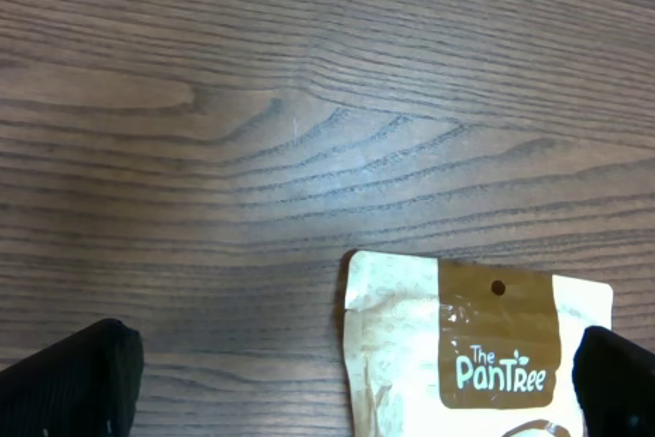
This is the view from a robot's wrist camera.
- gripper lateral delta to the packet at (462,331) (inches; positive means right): 2.0
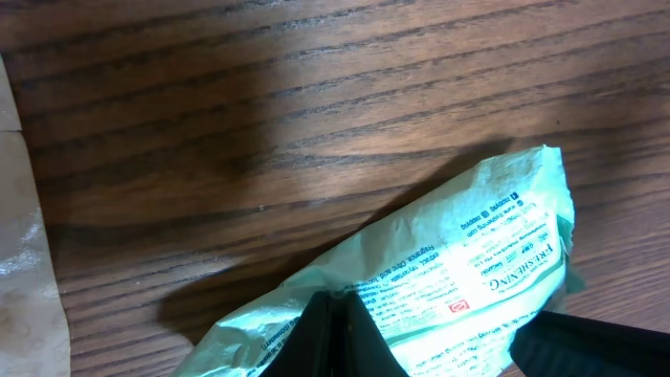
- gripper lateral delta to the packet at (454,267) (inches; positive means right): 1.3
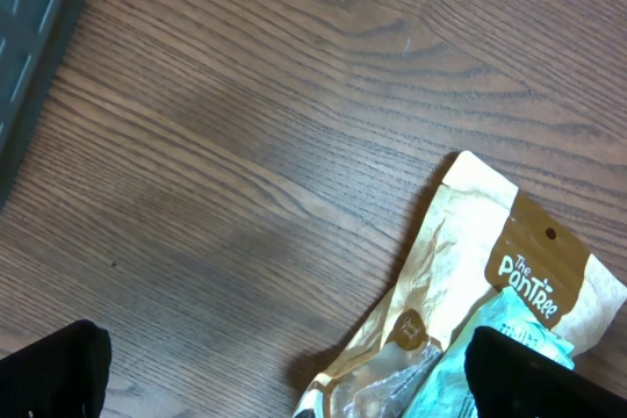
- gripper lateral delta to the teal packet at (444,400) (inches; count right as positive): 3.7
